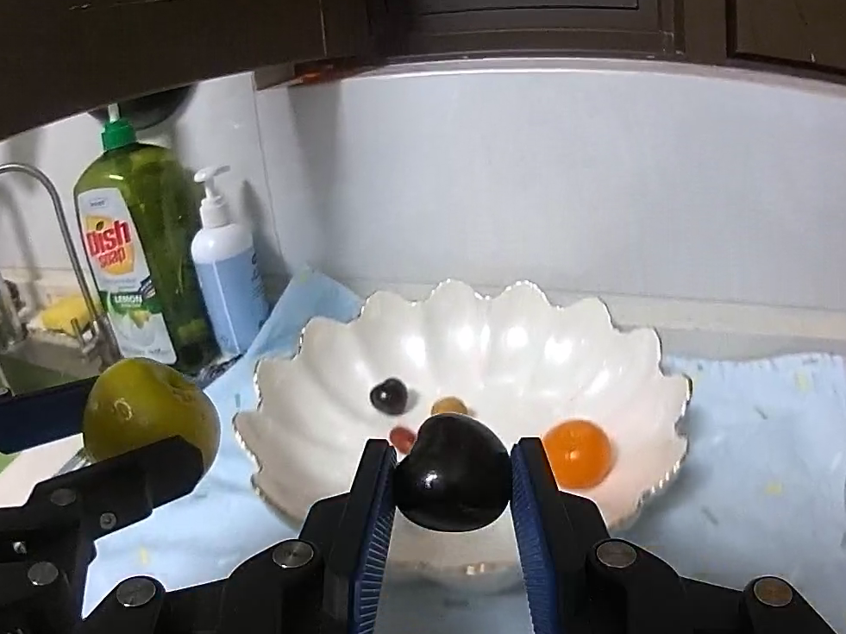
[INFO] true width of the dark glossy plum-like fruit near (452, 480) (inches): 1.0
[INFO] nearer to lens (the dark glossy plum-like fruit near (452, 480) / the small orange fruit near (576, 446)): dark glossy plum-like fruit
